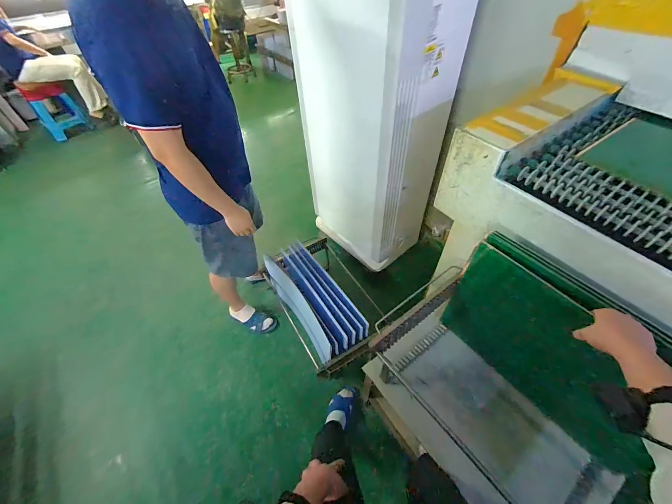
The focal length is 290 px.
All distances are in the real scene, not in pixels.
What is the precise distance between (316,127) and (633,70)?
43.32 inches

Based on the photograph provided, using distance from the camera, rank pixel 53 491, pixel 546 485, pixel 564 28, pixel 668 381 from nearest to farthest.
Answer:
pixel 668 381
pixel 546 485
pixel 564 28
pixel 53 491

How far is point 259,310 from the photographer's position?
154.4 centimetres

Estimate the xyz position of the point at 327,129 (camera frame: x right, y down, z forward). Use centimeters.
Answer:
(-3.9, -56.3, 133.4)

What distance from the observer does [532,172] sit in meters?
0.731

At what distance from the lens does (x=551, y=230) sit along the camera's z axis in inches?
25.98

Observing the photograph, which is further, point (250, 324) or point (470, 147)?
point (250, 324)

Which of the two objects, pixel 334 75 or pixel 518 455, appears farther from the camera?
pixel 334 75

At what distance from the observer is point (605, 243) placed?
23.23 inches

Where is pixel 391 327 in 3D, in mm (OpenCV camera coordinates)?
(145, 198, 758)

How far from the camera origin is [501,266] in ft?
2.271

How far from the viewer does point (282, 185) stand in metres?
2.035

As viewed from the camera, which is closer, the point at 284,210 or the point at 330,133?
the point at 330,133

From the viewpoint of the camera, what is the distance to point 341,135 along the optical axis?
1.319m

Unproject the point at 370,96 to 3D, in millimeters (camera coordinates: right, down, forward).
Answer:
(129, -589, 1096)

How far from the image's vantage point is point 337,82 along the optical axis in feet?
3.746

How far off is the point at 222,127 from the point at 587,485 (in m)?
1.368

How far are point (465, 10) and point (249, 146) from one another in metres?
2.151

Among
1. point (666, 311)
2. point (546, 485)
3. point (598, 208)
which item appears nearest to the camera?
point (666, 311)

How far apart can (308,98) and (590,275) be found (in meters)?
1.180

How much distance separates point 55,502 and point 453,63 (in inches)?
81.92

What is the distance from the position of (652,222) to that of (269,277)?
1.394 metres

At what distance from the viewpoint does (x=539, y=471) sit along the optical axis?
0.749 meters
